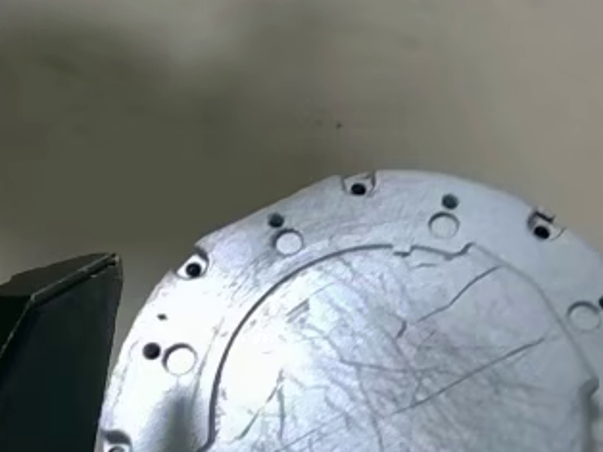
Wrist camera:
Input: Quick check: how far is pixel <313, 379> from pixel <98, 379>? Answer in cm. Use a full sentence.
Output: The vector from pixel <313, 379> to pixel <98, 379> has a length of 3.7 centimeters.
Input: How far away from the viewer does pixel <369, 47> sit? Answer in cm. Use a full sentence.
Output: The camera's distance to pixel <369, 47> comes out to 19.3 centimeters.
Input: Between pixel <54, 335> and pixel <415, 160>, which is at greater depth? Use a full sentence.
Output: Of pixel <54, 335> and pixel <415, 160>, the more remote from the camera is pixel <415, 160>.
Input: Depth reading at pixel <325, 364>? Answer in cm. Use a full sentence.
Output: Along the camera's viewing axis, pixel <325, 364> is 11.7 centimeters out.
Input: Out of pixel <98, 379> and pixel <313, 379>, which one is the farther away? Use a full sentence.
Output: Of pixel <98, 379> and pixel <313, 379>, the more distant from the viewpoint is pixel <313, 379>.
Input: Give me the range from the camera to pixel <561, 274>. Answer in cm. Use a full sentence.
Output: Pixel <561, 274> is at a depth of 12.3 centimeters.
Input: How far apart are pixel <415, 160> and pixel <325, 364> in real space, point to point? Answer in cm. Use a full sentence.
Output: The estimated distance from pixel <325, 364> to pixel <415, 160> is 7.3 centimeters.
